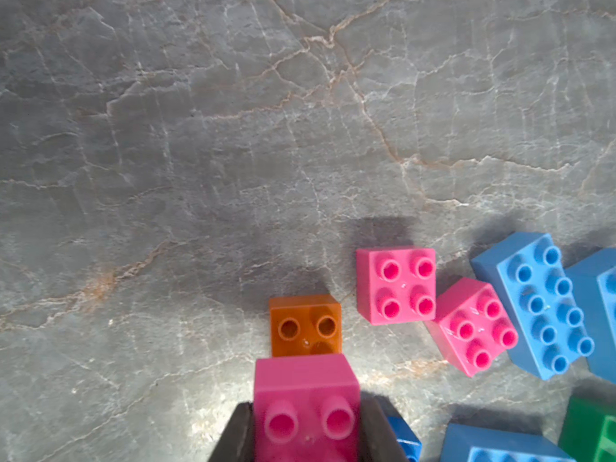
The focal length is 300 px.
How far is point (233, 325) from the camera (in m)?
0.149
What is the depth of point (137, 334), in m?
0.143
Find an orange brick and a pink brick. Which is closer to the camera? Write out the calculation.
Orange brick: pixel (304, 316), depth ≈ 13.2 cm
Pink brick: pixel (308, 389), depth ≈ 8.4 cm
Comparison: 8.4 < 13.2
Closer: pink brick
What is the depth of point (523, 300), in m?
0.146
